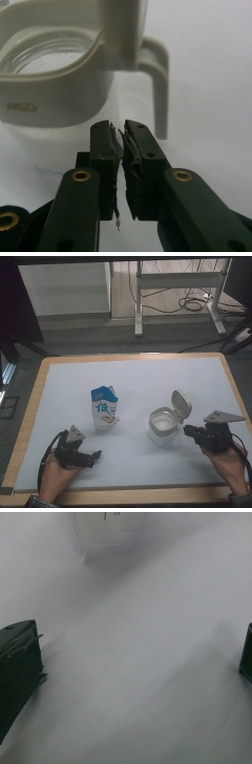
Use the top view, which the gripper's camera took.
Q: What's the straight distance from the point at <165, 146> over to the open-lidded jug at pixel <55, 94> (millimeters)? Don't use digits.
A: one hundred twelve millimetres
Q: What's the straight distance from the point at <25, 88> over to the point at <206, 190> (millimeters)? Don't use digits.
A: eighty-one millimetres
Q: What's the straight distance from the point at <129, 192> over to the point at <232, 17> (millimeters)? Don't use digits.
A: two hundred eighty-eight millimetres
Q: What's the straight distance from the point at <183, 104> over to the point at <56, 159> (millimeters)? Don't use digits.
A: one hundred twenty-three millimetres
Q: Range to the open-lidded jug at pixel <55, 94> (millimeters)? Don't use digits.
A: one hundred four millimetres
Q: Give me the depth of the point at <183, 104>. Answer in millimeters. Don't use digits.
A: two hundred sixteen millimetres
Q: Which is the more distant of the point at <56, 159> and the point at <25, 88>?
A: the point at <56, 159>
